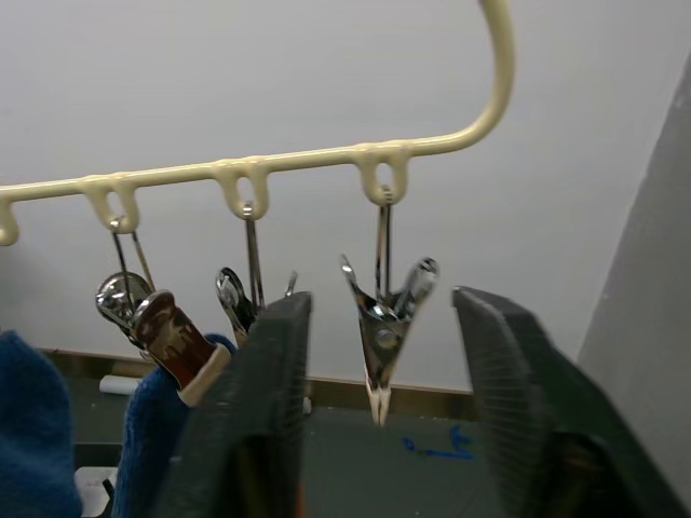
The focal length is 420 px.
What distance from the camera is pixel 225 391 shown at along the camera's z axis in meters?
0.07

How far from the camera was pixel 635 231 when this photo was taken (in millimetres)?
760

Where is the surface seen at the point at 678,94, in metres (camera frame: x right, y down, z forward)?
(0.538, -0.260, 0.672)

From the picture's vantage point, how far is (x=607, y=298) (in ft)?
2.79

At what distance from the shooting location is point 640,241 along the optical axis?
74.8cm

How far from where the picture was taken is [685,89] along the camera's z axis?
2.161ft

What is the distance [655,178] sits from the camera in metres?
0.71

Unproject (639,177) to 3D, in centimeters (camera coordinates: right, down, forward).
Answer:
(54.5, -14.4, 77.1)

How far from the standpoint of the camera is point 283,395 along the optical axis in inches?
2.60

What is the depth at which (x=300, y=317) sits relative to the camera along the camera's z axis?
86 millimetres
